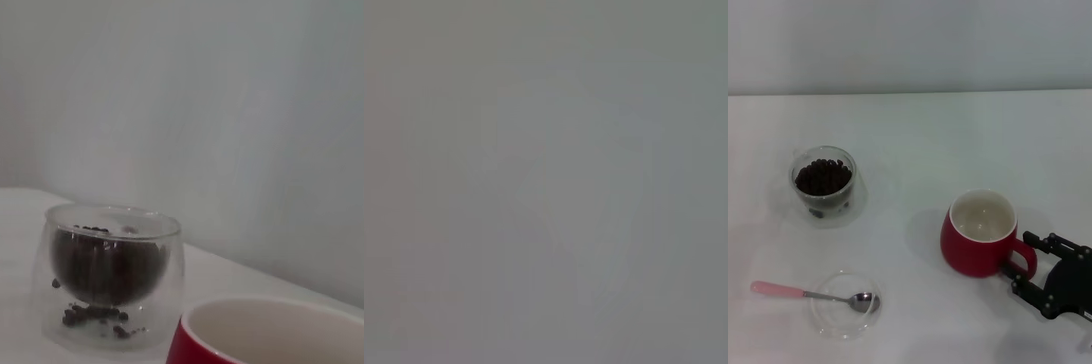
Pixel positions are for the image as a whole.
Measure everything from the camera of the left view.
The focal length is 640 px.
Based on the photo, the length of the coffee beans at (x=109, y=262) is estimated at 66 mm.
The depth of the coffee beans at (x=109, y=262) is 377 mm.
